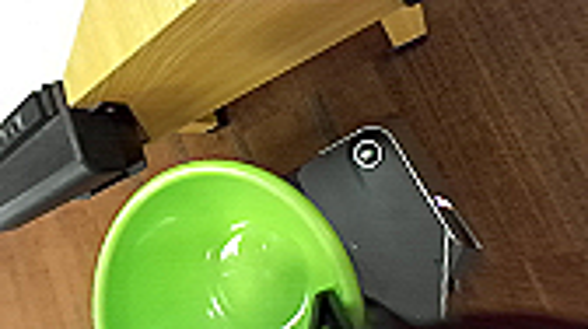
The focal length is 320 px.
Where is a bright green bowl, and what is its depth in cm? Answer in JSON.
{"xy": [222, 253], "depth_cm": 18.1}
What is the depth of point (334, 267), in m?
0.14
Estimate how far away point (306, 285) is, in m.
0.17
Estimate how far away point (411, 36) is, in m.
0.75
